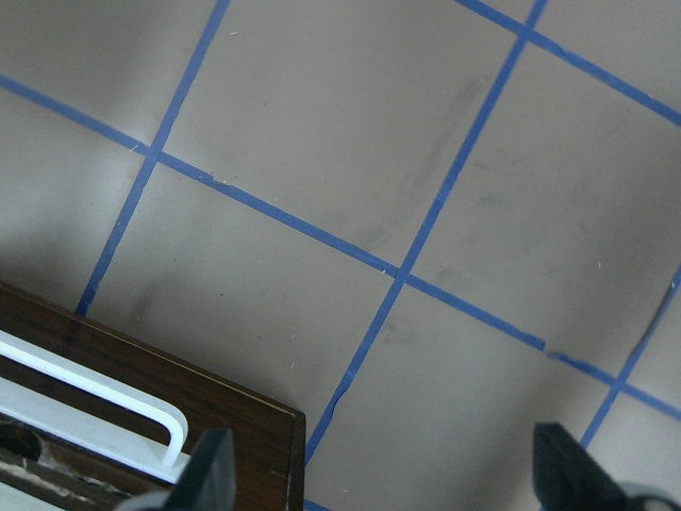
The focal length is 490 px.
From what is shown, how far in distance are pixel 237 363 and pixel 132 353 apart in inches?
3.61

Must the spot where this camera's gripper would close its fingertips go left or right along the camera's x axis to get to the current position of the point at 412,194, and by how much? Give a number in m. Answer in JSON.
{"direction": "right", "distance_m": 0.049}

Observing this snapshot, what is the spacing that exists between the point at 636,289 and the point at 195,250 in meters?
0.417

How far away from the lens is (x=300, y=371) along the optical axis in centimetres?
46.2

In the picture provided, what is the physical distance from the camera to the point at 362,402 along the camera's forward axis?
0.468 meters

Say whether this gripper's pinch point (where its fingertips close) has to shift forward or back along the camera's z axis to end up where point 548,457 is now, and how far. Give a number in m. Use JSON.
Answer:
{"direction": "back", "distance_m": 0.026}

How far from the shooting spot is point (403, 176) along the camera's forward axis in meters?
0.445

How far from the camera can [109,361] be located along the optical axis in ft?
1.286

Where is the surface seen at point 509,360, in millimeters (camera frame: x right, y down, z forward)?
(156, 103, 471)

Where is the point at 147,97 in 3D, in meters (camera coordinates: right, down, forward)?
(-0.173, -0.134, 0.425)

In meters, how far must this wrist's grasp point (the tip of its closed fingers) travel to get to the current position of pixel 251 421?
0.277

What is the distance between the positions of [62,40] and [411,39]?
0.980 ft

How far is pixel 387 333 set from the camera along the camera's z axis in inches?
18.18

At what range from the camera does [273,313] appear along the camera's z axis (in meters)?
0.455

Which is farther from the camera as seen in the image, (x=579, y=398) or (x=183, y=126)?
(x=579, y=398)

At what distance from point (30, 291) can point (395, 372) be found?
13.41 inches

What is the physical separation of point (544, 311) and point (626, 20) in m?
0.273

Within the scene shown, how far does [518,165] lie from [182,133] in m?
0.302

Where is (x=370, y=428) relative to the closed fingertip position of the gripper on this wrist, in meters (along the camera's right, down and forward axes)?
(0.012, 0.109, 0.312)

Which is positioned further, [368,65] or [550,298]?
[550,298]

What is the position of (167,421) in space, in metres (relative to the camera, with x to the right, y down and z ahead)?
(-0.114, 0.107, 0.313)

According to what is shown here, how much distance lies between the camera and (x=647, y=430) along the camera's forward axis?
488 mm

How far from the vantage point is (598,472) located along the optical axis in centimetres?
11.5

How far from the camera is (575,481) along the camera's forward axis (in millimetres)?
118
